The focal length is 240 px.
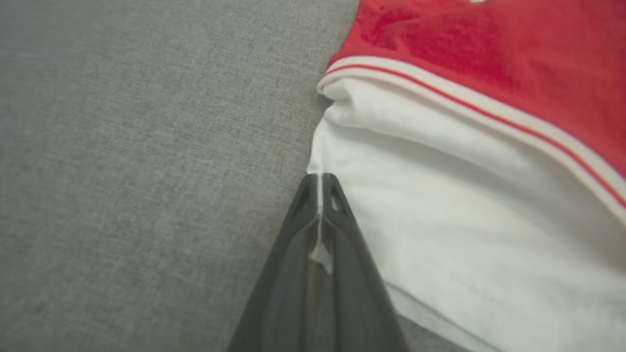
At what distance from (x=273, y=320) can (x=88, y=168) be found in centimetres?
9.5

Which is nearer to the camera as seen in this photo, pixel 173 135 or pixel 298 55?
pixel 173 135

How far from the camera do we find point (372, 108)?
0.299 feet

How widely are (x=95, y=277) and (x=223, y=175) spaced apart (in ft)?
0.18

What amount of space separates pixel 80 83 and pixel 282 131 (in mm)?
101

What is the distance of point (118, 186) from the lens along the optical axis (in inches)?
3.53

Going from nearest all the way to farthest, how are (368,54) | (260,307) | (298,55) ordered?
(260,307)
(368,54)
(298,55)

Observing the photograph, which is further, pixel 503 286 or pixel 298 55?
pixel 298 55

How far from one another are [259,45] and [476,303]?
147 millimetres

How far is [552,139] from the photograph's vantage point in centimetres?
7.9

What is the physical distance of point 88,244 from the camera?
81 millimetres

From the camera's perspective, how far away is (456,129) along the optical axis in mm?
86

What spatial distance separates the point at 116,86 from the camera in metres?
0.11

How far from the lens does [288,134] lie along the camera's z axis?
10.4 centimetres

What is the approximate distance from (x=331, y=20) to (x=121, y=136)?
124 millimetres

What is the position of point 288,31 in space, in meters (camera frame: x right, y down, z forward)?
(-0.013, -0.076, 0.131)

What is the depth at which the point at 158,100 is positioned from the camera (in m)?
0.11

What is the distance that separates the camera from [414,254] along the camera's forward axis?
0.08 meters

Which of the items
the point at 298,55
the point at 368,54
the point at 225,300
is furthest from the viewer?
the point at 298,55

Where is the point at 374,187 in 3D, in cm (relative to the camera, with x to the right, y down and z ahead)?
(2.4, 0.7, 9.4)

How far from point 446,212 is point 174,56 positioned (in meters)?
0.14

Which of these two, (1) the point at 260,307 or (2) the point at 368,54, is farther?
(2) the point at 368,54

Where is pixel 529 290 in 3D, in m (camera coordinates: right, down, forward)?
(0.077, 0.043, 0.081)
